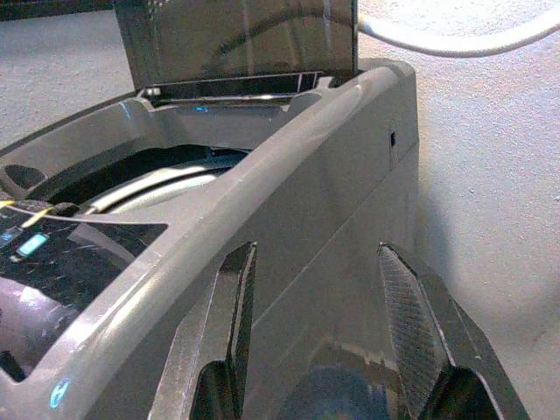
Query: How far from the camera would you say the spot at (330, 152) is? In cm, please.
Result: 27.8 cm.
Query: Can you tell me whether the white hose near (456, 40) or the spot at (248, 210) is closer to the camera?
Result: The spot at (248, 210).
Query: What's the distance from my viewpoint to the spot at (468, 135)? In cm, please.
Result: 52.3 cm.
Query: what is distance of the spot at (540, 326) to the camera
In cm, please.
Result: 59.0 cm.
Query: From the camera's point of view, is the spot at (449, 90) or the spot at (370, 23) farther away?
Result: The spot at (449, 90).
